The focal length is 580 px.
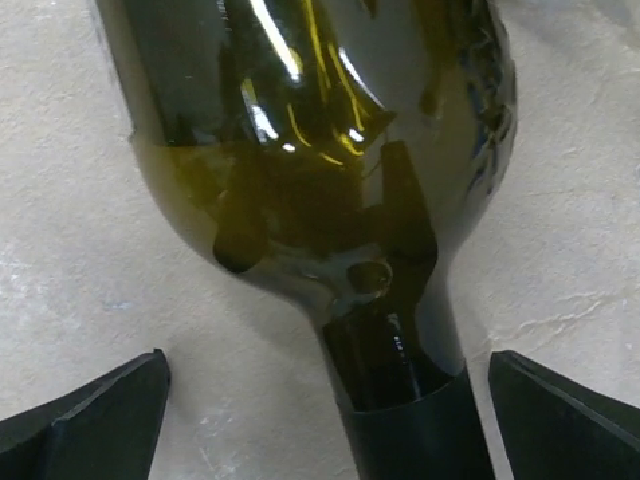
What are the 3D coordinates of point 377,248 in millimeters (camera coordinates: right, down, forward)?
(10, 1, 98)

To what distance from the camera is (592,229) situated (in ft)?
0.51

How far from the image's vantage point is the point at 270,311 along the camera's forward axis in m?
0.16

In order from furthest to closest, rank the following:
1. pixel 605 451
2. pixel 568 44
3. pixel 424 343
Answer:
1. pixel 568 44
2. pixel 424 343
3. pixel 605 451

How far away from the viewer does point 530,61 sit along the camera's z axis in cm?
15.3

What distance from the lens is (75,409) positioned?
9.9 centimetres

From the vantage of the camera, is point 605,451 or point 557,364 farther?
point 557,364

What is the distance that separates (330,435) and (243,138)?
98mm

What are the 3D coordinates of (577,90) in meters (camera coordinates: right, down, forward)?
(0.070, -0.040, 0.153)

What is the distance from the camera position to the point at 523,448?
4.74 inches

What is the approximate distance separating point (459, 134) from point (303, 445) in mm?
101

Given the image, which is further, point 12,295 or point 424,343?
point 12,295

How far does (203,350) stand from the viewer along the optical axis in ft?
0.52

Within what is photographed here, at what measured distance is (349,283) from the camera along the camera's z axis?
0.10m

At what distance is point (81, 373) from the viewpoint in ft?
0.52

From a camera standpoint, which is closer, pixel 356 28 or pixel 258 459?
pixel 356 28

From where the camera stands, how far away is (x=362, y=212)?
95 mm

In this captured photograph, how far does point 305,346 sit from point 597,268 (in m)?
0.08

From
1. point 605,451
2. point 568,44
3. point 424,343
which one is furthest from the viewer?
point 568,44

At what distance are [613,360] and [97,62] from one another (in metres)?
0.16

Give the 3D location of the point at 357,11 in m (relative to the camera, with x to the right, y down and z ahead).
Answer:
(0.006, -0.036, 0.089)

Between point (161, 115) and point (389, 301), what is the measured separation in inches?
1.99

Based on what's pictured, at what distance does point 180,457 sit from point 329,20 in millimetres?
124
